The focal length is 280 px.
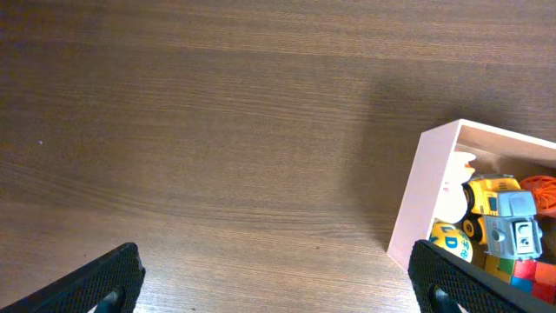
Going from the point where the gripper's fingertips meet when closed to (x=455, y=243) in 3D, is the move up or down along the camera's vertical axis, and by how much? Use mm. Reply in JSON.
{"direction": "down", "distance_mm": 70}

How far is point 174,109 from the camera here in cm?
44.9

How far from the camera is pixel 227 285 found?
1.388 ft

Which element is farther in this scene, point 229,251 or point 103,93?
point 103,93

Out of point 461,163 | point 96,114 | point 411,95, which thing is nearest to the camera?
point 461,163

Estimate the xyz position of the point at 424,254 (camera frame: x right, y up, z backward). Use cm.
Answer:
(4.5, -3.0, -8.8)

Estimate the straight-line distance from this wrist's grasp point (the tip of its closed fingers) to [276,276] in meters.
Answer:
0.353

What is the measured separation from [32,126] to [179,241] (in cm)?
31.8

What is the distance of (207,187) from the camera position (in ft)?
1.430

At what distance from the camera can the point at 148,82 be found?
0.456m

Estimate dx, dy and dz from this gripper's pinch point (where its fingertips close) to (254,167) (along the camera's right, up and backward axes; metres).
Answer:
(-0.036, 0.018, -0.337)

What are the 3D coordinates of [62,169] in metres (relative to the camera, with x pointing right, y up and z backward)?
(-0.356, -0.021, -0.458)

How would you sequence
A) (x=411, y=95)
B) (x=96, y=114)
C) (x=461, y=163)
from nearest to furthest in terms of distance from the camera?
1. (x=461, y=163)
2. (x=411, y=95)
3. (x=96, y=114)

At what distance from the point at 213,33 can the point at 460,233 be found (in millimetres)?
455

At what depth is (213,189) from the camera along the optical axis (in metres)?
0.435

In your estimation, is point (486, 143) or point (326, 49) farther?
point (326, 49)

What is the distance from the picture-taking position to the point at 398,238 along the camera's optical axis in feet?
1.259

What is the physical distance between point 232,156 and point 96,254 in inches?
10.52

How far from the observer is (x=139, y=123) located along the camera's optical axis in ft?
1.484

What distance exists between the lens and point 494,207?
34.1cm

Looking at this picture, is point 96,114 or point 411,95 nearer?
point 411,95

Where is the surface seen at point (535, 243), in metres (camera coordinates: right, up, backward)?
(0.302, -0.101, -0.329)

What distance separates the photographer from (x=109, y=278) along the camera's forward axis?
0.077m

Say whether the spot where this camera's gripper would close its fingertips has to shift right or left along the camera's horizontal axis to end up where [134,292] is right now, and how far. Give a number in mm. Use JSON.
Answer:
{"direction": "left", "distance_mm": 46}

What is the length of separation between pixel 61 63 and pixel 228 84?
29.3cm

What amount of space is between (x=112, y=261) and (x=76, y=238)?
0.473 meters

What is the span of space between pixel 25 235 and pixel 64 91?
0.243 m
